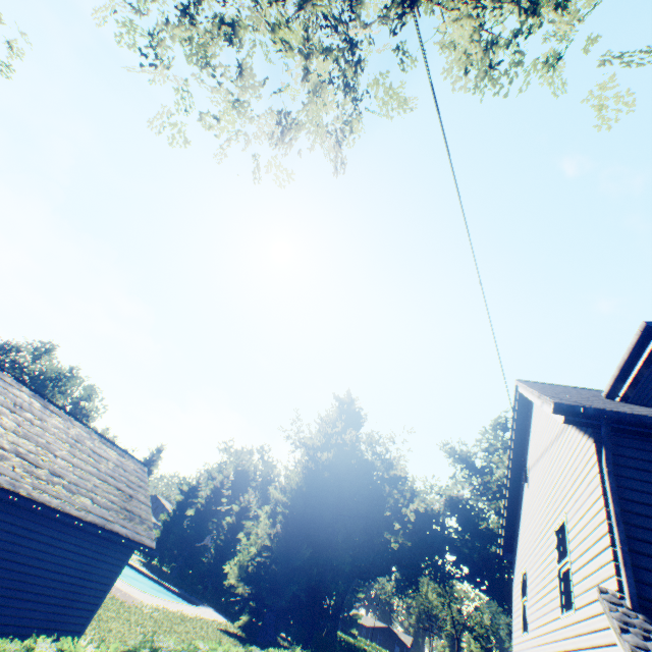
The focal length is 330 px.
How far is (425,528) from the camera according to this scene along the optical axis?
4900 cm

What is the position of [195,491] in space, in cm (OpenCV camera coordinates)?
(-1980, 2504, 4931)

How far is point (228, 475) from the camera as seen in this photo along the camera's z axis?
49.9m

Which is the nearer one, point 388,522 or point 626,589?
point 626,589

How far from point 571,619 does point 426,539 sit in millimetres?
48403

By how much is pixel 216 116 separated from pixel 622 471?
12.8 metres

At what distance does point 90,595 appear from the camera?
32.4 ft

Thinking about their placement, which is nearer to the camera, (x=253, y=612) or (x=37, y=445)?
(x=37, y=445)

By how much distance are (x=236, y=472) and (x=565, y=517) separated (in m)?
67.6

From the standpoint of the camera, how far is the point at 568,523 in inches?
241

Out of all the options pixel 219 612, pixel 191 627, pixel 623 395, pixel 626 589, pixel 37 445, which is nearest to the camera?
pixel 626 589

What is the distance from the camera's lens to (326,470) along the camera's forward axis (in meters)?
31.8

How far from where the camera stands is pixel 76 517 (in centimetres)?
915

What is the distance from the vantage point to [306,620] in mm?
30062

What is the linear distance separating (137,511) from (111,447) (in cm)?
258

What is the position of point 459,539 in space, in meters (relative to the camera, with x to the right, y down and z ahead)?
(18.59, 29.62, 45.25)

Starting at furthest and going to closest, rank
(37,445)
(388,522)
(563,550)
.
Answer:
(388,522)
(37,445)
(563,550)

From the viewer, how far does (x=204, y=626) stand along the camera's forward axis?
923 inches

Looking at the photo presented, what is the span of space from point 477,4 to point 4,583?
16175 millimetres

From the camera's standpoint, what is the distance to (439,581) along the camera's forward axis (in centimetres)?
4372

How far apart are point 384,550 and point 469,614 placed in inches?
1253

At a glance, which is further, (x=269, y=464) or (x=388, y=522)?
(x=269, y=464)

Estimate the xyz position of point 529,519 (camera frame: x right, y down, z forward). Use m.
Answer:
(6.14, 5.83, 9.85)
